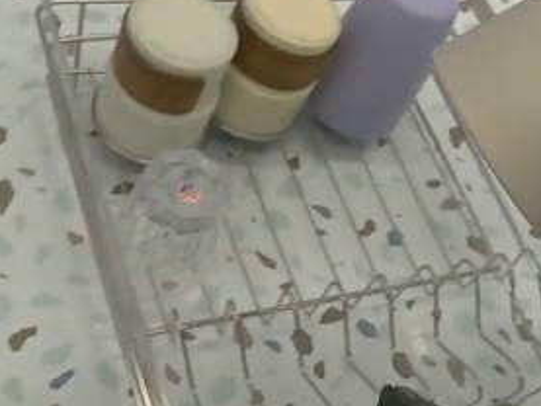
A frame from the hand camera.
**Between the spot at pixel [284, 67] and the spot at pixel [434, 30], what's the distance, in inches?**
They're about 3.8 inches apart.

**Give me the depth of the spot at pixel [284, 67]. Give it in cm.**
48.0 centimetres, roughly.

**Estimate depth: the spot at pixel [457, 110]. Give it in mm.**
Its depth is about 282 millimetres.

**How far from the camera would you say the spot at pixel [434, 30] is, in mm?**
Maybe 494 millimetres.

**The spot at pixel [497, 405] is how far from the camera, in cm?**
Roughly 51.6 centimetres from the viewpoint.

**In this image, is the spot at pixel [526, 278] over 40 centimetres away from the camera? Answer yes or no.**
yes

